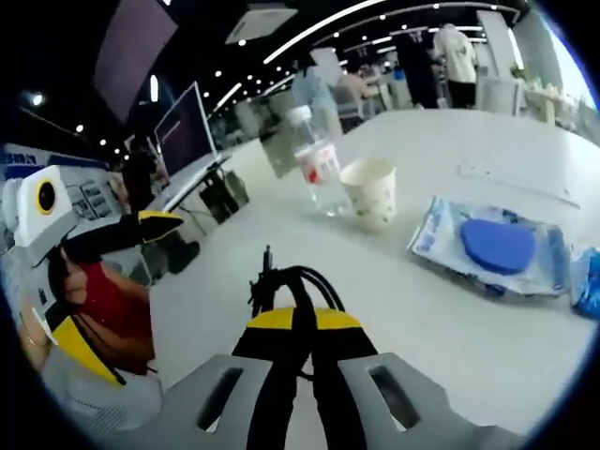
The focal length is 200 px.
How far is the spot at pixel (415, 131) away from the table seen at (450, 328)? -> ~56.7 centimeters
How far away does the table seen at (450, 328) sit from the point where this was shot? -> ~11.8 centimeters
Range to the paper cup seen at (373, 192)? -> ~21.1 centimeters
